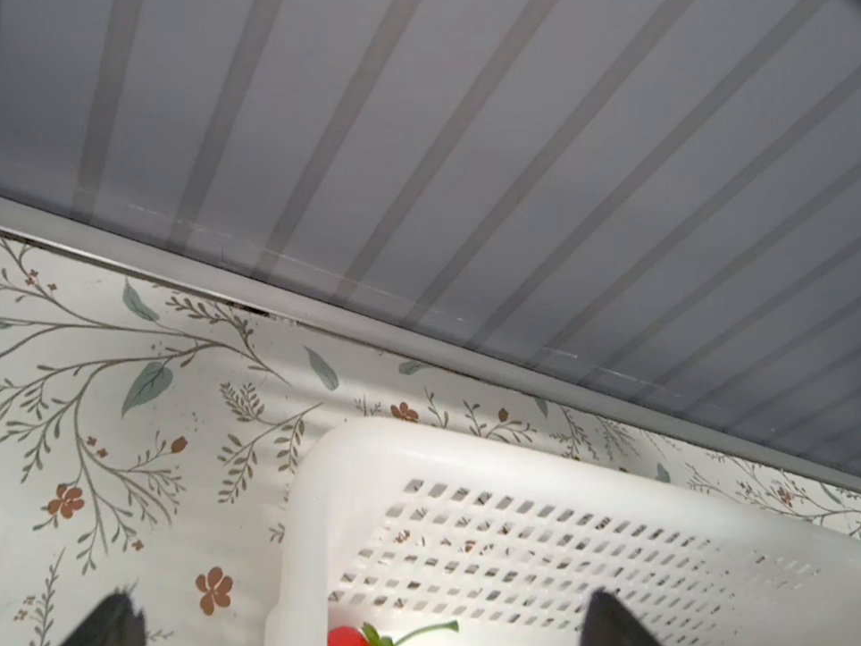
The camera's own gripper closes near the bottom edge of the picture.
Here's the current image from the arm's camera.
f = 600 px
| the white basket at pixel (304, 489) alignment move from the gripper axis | 1.6cm to the left, 4.8cm down |
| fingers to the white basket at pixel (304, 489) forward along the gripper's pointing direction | 7.6cm |
